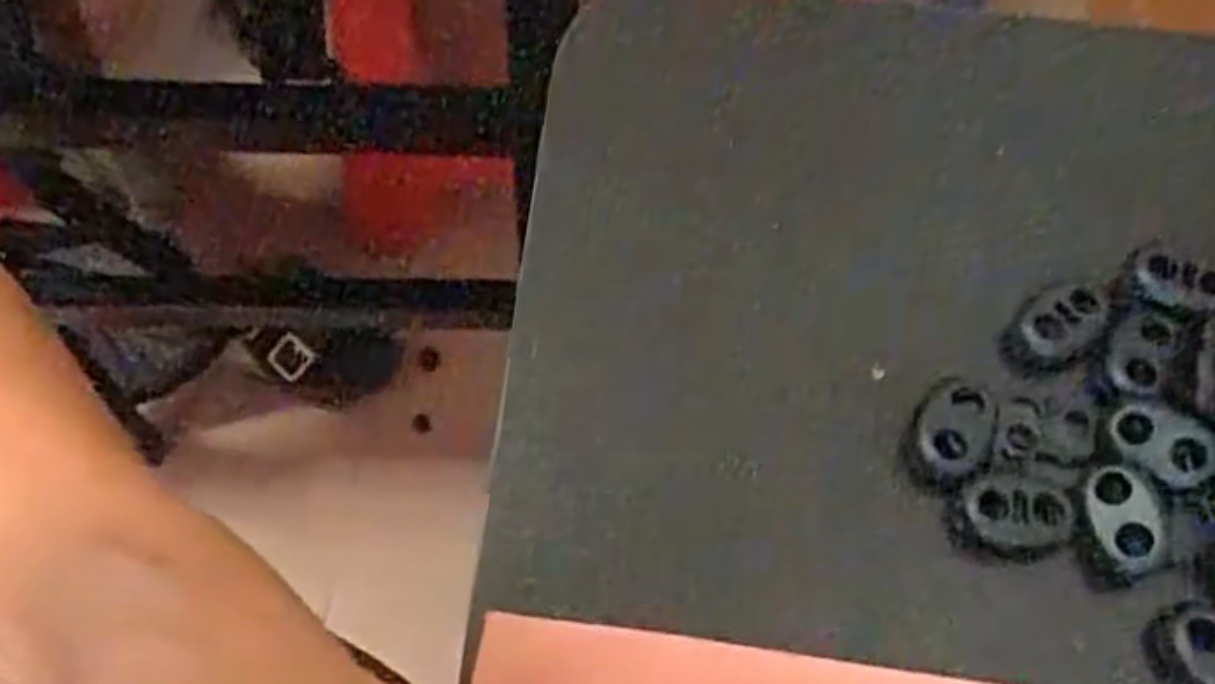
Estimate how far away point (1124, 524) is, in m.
0.20
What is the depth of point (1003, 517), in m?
0.21
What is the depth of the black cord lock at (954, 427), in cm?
21.4
